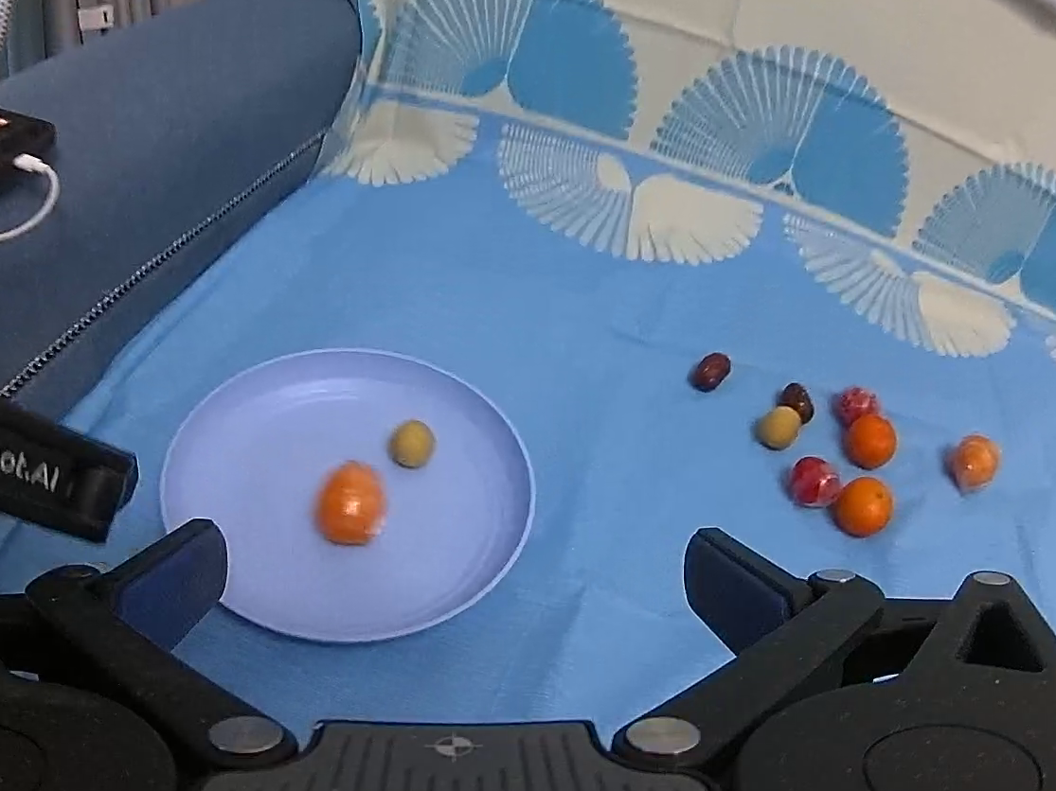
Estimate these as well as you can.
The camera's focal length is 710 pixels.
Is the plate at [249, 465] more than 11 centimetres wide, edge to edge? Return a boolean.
true
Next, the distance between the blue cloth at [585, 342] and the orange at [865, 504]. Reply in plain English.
They're about 23.2 centimetres apart.
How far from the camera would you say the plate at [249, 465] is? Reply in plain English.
Depth: 39.0 centimetres.
